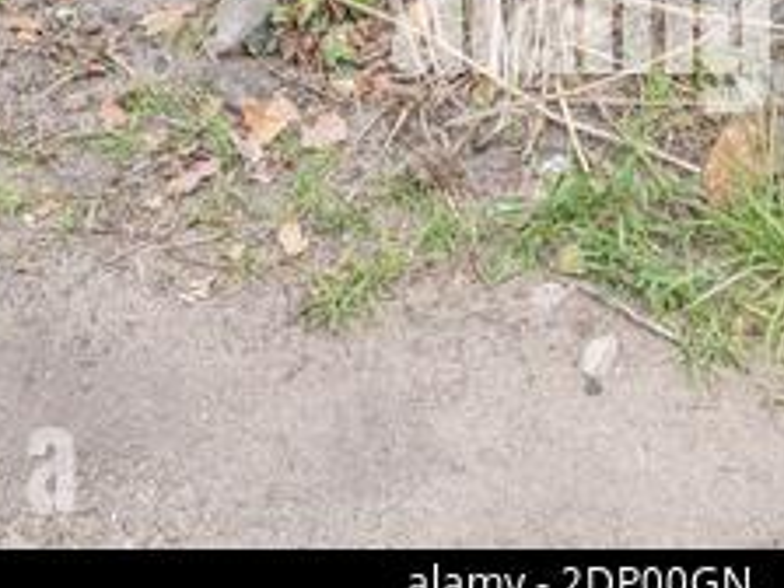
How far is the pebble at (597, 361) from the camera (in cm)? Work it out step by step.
Endpoints: (607, 335), (586, 394)
Physical size ~ 11.4 cm
Size in the image = sqrt((607 - 586)**2 + (394 - 335)**2) = 63 px
Focal length ~ 1870 px
Depth = focal length * physical size / size in the image = 1870 * 11.4 / 63 = 338.4 cm
